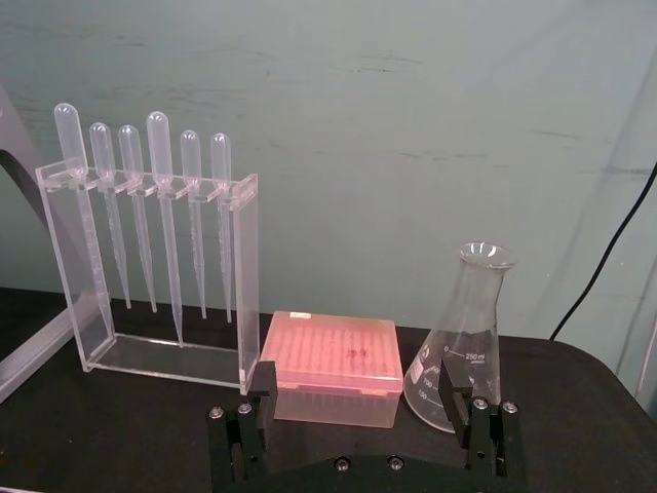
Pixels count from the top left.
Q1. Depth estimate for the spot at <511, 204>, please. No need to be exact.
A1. about 0.71 meters

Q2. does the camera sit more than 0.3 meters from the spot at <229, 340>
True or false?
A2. true

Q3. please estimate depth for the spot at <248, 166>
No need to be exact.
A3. about 0.70 meters

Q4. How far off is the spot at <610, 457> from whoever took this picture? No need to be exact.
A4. about 0.33 meters

